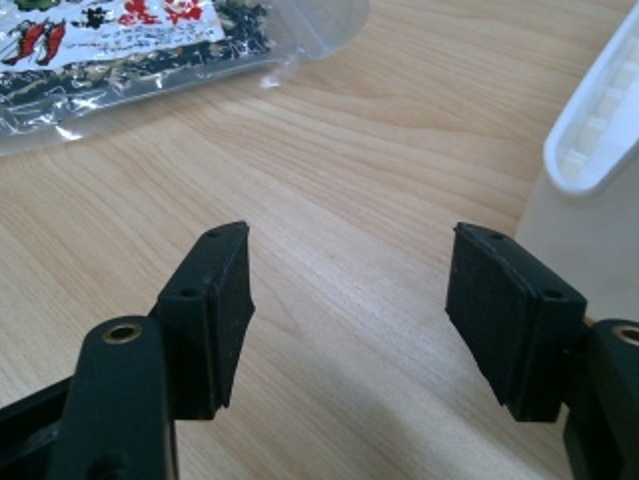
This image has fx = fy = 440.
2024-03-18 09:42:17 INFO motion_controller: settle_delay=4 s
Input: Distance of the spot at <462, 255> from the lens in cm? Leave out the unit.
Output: 9.8
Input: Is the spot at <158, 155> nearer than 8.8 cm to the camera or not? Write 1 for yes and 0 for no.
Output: 0
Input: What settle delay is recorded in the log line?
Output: 4 s
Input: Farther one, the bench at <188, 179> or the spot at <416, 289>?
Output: bench at <188, 179>
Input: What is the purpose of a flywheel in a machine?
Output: A flywheel stores rotational energy and helps to keep the speed of the machine steady.
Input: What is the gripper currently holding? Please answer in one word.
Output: Nothing
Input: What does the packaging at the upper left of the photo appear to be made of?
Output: Clear plastic
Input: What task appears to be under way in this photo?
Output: Unclear; the open gripper is above a table
